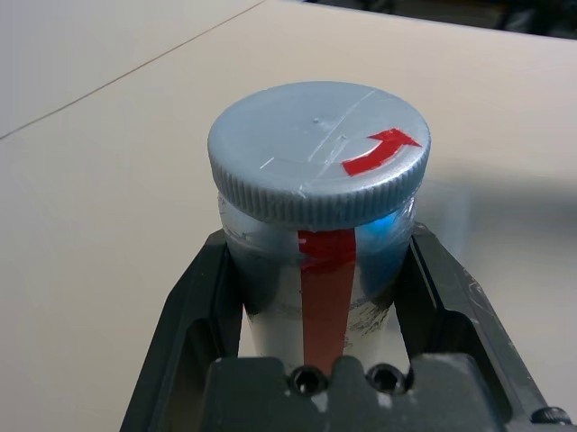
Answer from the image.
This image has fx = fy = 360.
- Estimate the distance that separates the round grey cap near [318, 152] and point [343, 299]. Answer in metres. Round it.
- 0.04 metres
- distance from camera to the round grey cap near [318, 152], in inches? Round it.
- 3 inches
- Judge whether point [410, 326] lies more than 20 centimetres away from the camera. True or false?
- False
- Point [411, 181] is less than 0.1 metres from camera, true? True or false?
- True
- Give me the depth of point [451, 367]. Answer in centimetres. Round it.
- 6 centimetres
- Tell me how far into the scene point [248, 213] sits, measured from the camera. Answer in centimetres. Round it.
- 8 centimetres
